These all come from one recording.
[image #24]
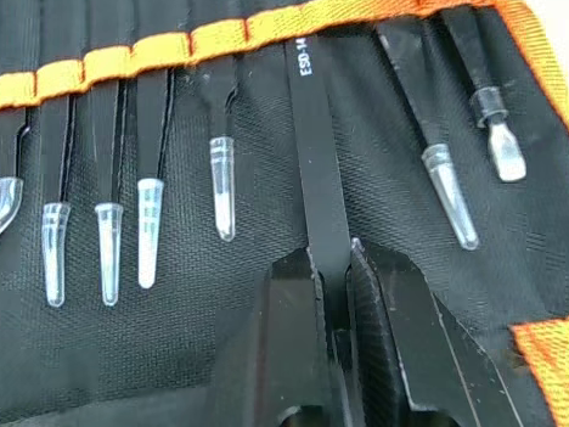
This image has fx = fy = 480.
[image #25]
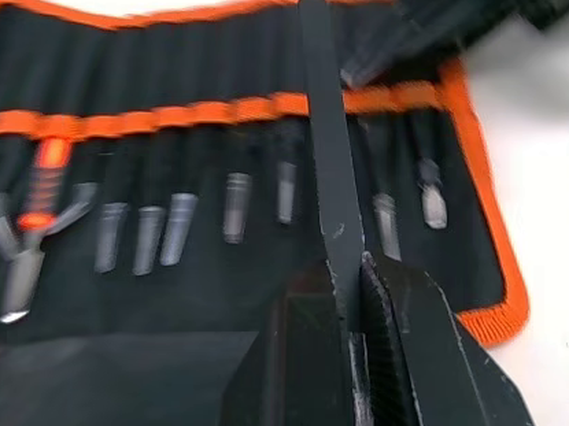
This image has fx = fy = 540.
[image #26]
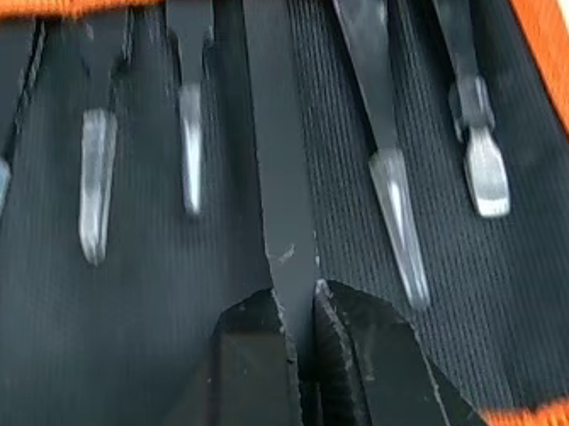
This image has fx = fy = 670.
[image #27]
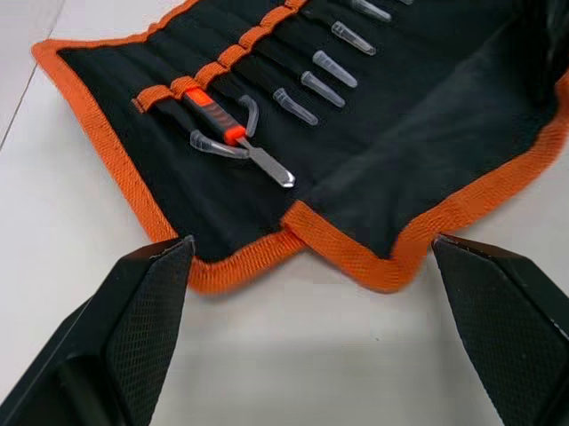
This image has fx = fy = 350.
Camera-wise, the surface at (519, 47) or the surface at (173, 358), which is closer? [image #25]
The surface at (173, 358).
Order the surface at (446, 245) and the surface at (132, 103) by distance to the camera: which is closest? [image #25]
The surface at (446, 245).
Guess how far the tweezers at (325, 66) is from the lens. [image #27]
About 6.2 in.
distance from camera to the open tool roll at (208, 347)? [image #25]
About 6.5 in.
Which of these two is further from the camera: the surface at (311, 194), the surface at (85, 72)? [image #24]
The surface at (85, 72).
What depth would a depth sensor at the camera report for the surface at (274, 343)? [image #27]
About 4.5 in.
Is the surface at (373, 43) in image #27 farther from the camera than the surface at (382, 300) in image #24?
Yes.
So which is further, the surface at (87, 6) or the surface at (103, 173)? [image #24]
The surface at (87, 6).
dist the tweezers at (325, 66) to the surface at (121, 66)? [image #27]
About 4.0 in.
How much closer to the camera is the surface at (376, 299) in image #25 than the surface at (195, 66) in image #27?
3.6 in.
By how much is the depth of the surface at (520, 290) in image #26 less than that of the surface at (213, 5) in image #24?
1.5 in.
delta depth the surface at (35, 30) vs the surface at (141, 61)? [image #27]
About 3.6 in.
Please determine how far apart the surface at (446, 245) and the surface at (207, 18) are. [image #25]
About 5.9 in.
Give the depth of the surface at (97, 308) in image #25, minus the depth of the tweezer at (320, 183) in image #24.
2.5 in.
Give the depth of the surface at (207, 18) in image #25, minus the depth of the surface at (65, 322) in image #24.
5.0 in.
